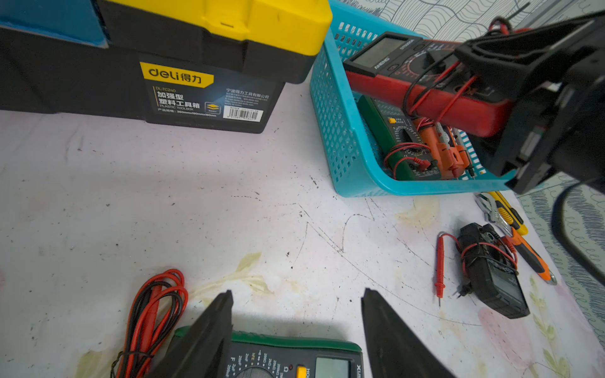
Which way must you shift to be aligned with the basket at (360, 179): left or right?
Pretty sure it's right.
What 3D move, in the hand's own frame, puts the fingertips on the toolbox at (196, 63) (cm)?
In the end effector's own frame, reaching the toolbox at (196, 63) takes a move of 8.3 cm to the left, 9.2 cm up and 13.3 cm forward.
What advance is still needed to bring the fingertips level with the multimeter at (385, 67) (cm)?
20.8 cm.
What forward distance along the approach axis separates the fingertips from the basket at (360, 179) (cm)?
About 14.1 cm along the axis.
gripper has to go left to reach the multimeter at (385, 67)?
Nope.
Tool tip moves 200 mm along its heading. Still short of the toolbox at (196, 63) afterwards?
Nope.
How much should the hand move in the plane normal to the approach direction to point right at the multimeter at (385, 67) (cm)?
The alignment correction needed for the multimeter at (385, 67) in the gripper's own frame is 9.8 cm to the right and 9.0 cm up.
